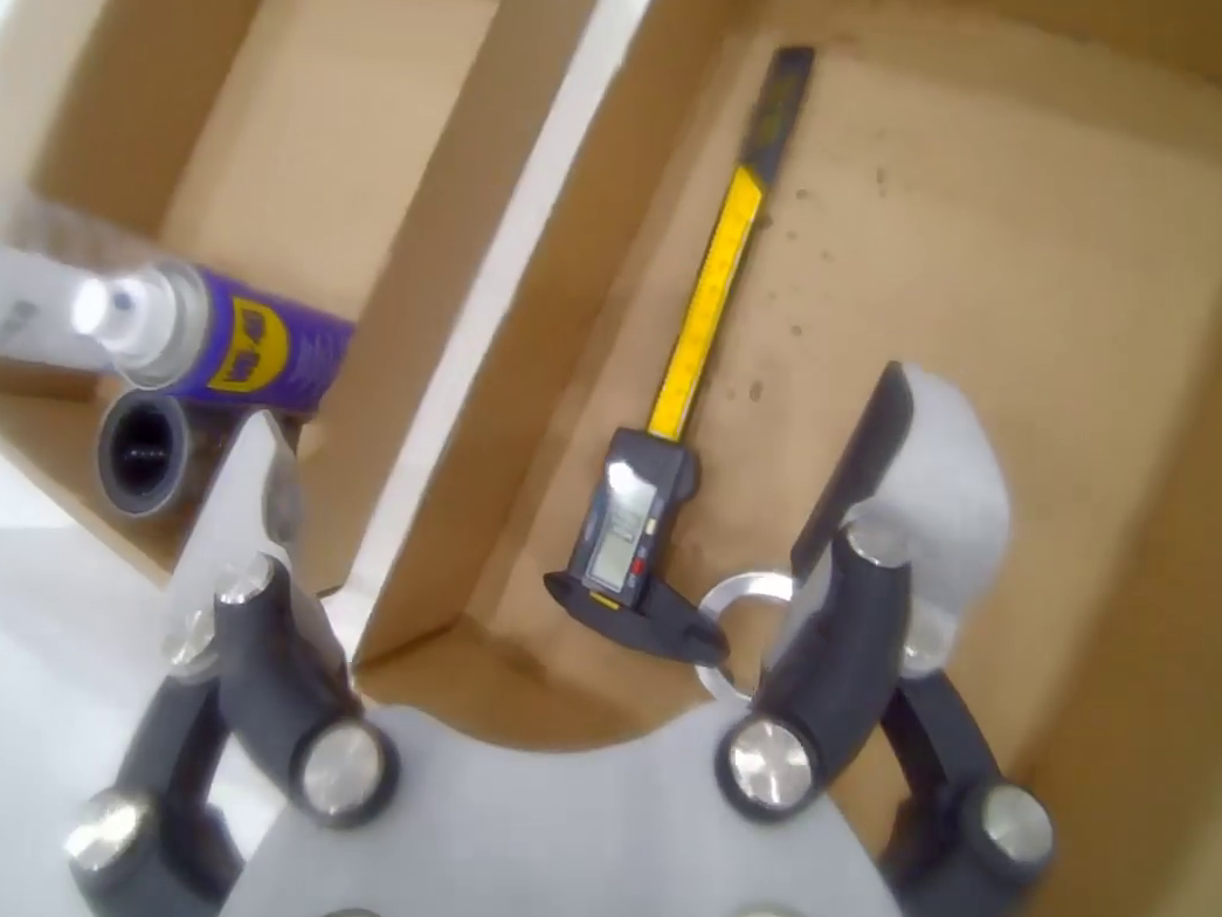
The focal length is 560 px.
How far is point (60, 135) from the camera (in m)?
0.261
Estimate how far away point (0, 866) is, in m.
0.297
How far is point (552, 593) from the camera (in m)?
0.212
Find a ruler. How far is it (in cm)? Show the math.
Pixel: (786, 81)
Edge pixels: (663, 437), (799, 46)
Span in pixels = √((799 − 663)² + (437 − 46)²) = 414 px
Physical span ≈ 16.4 cm
Depth = focal length × physical span ÷ span in pixels = 560 × 16.4 ÷ 414 = 22.2 cm
